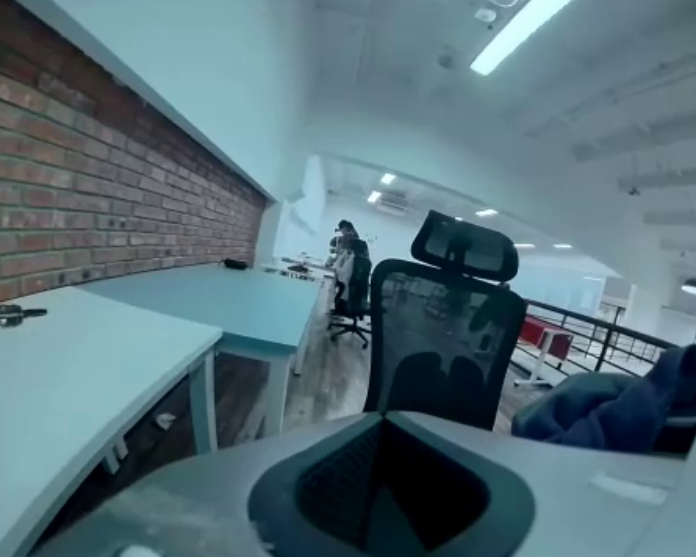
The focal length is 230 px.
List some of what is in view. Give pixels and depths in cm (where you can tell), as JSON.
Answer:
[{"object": "cloth", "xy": [617, 412]}, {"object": "chair", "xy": [444, 330], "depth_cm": 62.8}]

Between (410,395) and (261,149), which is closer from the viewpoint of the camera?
(410,395)

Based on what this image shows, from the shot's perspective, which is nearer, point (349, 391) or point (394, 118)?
point (349, 391)

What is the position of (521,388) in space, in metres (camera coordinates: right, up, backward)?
(1.936, -1.232, -2.067)

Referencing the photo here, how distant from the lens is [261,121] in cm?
152.0

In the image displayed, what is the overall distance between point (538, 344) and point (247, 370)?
2.870m

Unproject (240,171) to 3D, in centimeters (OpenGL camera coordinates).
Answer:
(-74.6, 73.7, -151.6)

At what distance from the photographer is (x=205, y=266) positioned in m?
1.396

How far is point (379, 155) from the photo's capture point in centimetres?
256.3

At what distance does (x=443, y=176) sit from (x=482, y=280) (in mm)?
2429

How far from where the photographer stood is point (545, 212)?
268.9cm

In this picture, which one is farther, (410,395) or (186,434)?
(186,434)

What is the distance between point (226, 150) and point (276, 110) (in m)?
0.775

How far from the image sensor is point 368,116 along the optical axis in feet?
8.174

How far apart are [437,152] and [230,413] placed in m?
3.210

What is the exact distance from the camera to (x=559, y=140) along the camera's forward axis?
2.297 metres

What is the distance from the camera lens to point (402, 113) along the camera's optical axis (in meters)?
2.494

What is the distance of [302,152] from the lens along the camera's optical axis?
2.494 metres
